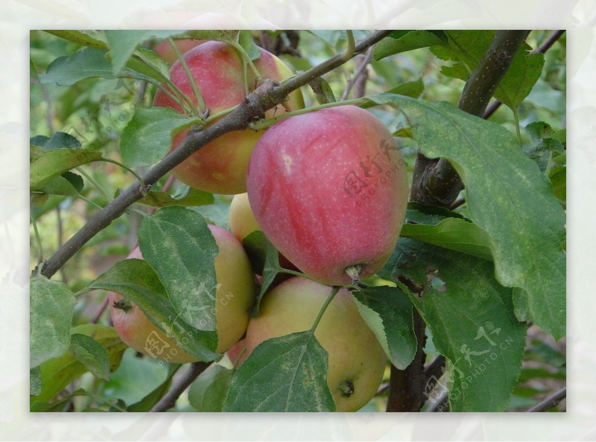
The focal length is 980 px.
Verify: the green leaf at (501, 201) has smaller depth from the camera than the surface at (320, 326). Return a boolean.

True

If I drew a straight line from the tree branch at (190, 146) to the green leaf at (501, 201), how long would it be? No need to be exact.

132mm

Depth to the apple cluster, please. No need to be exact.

397mm

